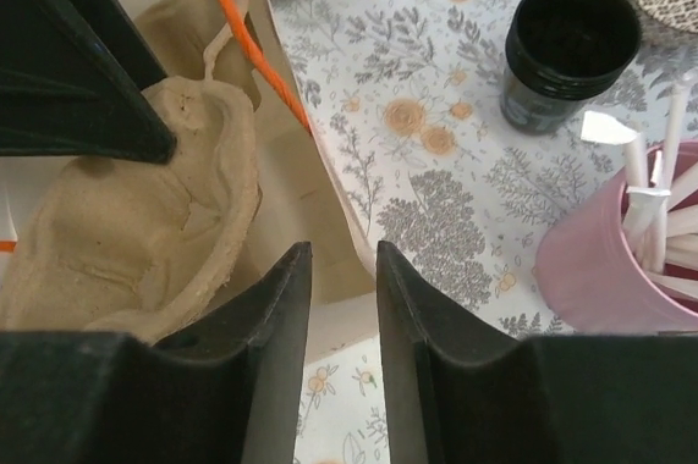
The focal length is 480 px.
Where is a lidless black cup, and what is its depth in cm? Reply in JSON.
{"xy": [573, 38], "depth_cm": 39.8}
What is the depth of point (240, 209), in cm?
12.7
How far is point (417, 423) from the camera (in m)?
0.064
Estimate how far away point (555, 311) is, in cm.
39.4
